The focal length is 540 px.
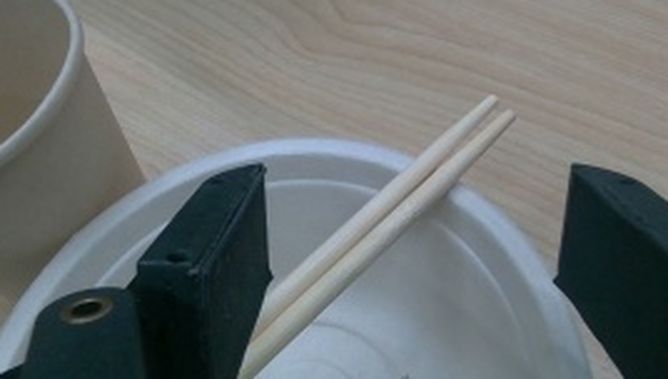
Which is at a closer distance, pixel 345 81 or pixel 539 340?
pixel 539 340

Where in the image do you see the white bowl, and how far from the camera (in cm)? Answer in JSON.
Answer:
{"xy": [492, 365], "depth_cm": 14.3}

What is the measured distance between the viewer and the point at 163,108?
9.26 inches

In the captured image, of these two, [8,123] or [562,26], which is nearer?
[8,123]

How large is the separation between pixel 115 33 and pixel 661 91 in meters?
0.25

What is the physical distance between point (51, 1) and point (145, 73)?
4.17 inches

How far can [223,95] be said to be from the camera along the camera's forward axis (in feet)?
0.77

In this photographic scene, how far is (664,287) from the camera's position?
7.0cm

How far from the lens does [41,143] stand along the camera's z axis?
124 millimetres

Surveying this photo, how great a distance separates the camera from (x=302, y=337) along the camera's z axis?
17.0 centimetres

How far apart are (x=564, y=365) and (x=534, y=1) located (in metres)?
0.19

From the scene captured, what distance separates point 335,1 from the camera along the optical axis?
0.26m

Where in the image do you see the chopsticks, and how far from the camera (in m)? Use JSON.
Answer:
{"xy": [392, 205], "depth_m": 0.143}

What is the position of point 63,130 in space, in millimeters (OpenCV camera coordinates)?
(-63, -14, 130)

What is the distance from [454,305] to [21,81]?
14.9 cm

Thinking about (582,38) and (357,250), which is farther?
(582,38)

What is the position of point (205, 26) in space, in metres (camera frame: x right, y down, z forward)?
(-0.061, -0.079, 0.263)

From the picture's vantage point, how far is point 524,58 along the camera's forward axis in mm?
226

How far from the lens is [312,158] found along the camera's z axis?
0.494 ft
